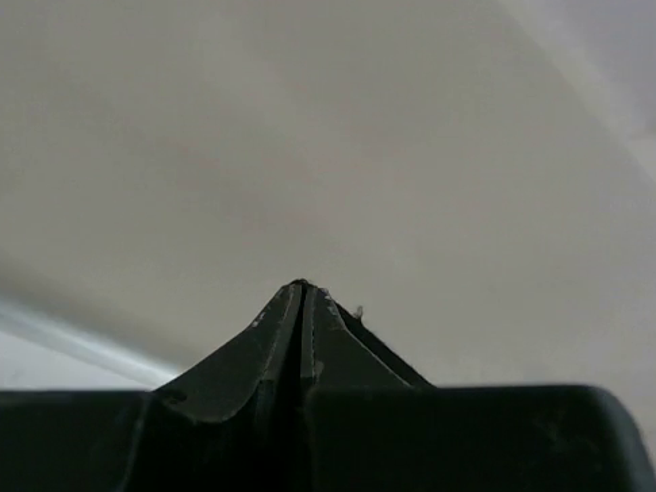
Give the depth of the spot at column 475, row 346 relative to the camera. (in cm) It's roughly 65.7 centimetres from the lens.
How far does the spot at column 622, row 160 lie from the point of view of this shot (cm)? The camera is 46.7 centimetres from the spot at column 622, row 160.
Which of the spot at column 593, row 373 and the spot at column 211, row 281 is the camera farther from? the spot at column 593, row 373
What distance separates the spot at column 507, row 227 from the camera (cm)? The depth is 51.7 centimetres.
